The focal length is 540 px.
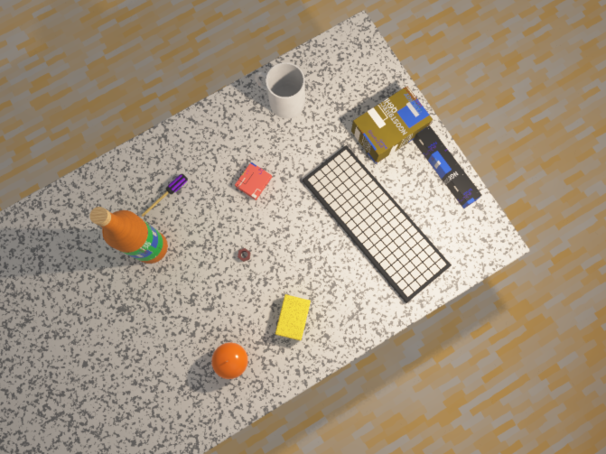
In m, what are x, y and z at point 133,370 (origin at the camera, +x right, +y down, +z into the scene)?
(-0.363, 0.307, 1.140)

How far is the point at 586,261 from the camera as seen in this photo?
2.127m

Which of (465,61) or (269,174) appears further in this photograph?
(465,61)

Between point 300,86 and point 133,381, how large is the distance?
0.749m

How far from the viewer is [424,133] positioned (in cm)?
120.1

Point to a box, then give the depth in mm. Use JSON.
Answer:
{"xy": [390, 125], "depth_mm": 1186}

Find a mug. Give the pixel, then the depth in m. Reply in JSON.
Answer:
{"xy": [284, 86], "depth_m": 1.270}

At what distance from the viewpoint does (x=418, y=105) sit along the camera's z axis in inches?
47.04

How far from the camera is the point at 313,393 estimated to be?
203.2cm

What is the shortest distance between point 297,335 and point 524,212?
4.661 ft

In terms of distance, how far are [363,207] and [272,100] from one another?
1.017 feet

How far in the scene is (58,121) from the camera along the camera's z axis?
2.278 m

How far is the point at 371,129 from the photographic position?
118.4 cm

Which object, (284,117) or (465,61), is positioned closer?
(284,117)

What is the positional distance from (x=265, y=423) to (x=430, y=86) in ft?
5.023

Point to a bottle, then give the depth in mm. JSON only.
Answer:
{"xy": [130, 235], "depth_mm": 990}

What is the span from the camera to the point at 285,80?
124.6 cm

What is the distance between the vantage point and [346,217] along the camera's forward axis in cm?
118.9

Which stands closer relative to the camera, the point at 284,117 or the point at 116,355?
the point at 116,355

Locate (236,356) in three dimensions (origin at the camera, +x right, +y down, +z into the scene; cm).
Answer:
(-13.5, 26.2, 108.1)
